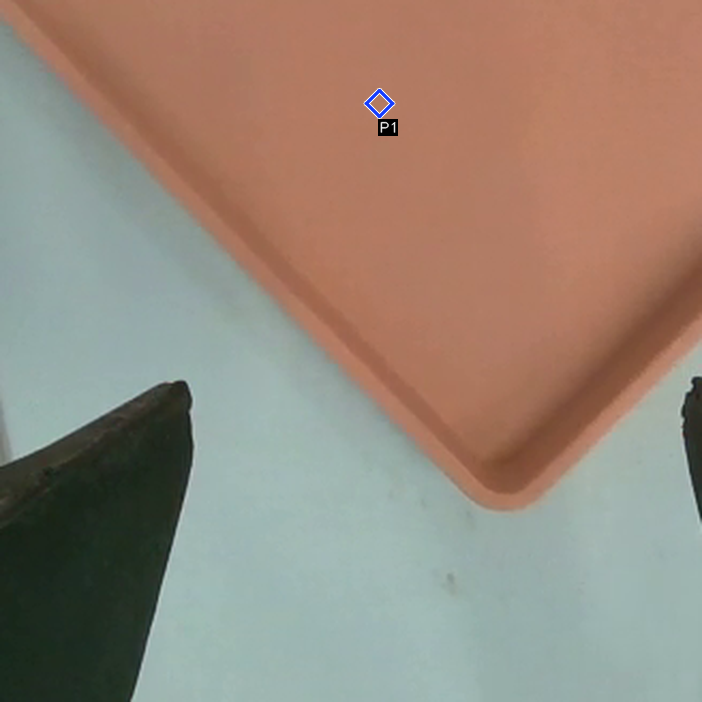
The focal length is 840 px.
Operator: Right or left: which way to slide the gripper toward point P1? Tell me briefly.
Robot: Left, as far as I can tell.
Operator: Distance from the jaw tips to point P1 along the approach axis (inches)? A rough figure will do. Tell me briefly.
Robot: Roughly 7 inches ahead of the tips.
